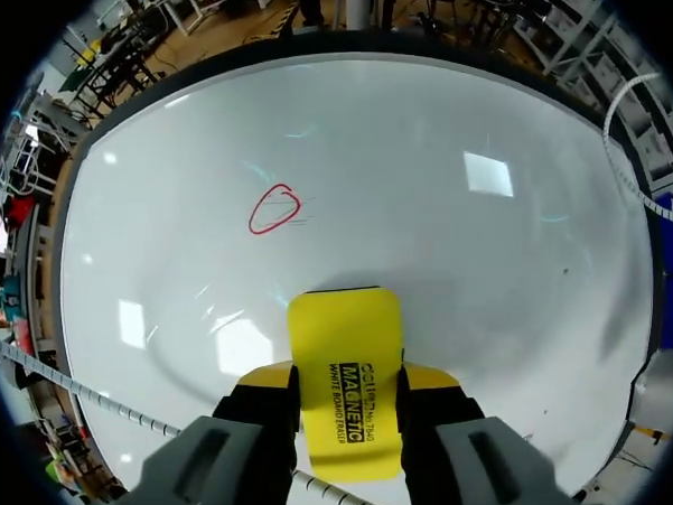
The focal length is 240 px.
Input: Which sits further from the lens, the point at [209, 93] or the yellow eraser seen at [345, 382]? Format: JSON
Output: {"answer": "point at [209, 93]"}
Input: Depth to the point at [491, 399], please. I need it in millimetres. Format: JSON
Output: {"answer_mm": 105}
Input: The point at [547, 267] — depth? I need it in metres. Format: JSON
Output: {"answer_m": 0.114}
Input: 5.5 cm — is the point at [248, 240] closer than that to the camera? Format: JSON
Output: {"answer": false}
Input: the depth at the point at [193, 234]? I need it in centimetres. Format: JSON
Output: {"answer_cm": 13.7}
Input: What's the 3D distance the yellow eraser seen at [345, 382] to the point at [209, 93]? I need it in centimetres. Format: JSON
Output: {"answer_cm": 24.8}
